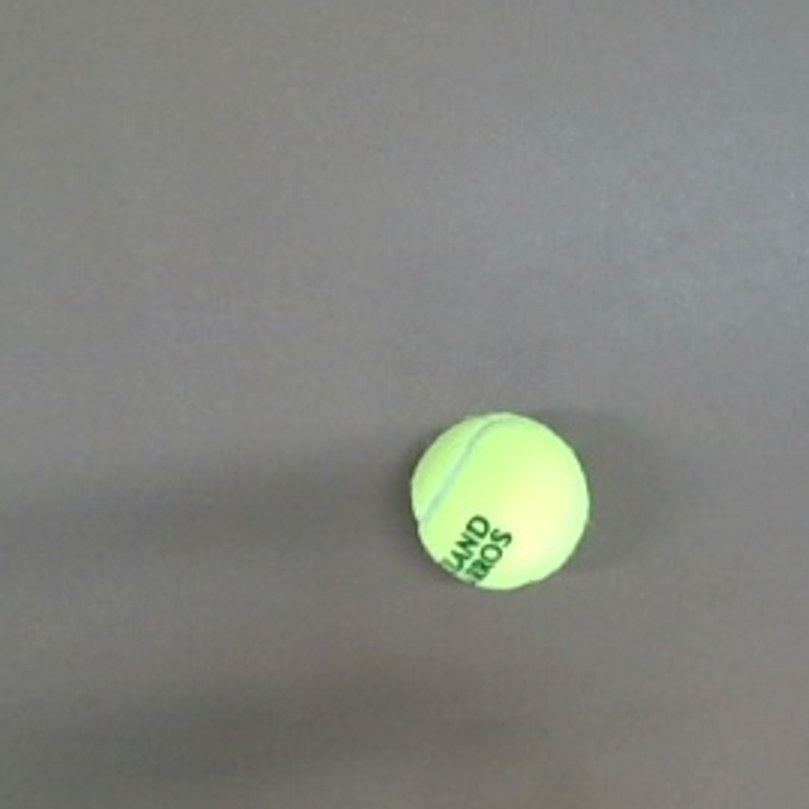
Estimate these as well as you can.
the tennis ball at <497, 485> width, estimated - 6.6 centimeters
